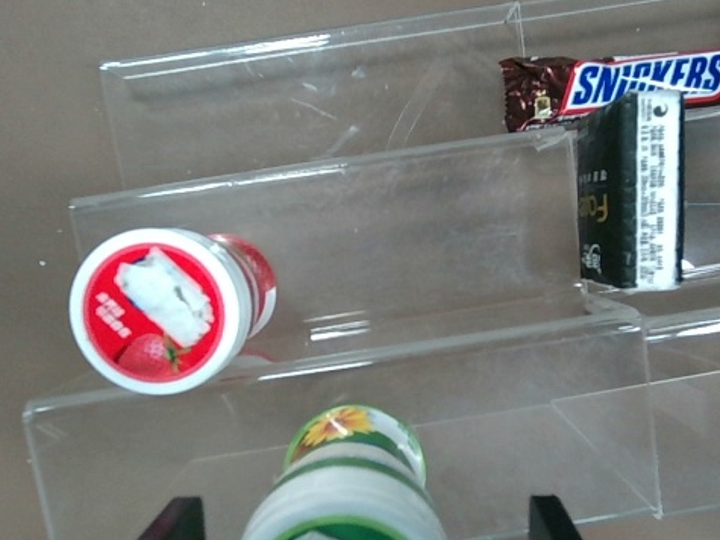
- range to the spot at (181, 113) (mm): 363
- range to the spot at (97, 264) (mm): 191
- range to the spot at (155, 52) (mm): 362
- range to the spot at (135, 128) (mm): 364
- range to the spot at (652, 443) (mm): 211
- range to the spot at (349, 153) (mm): 359
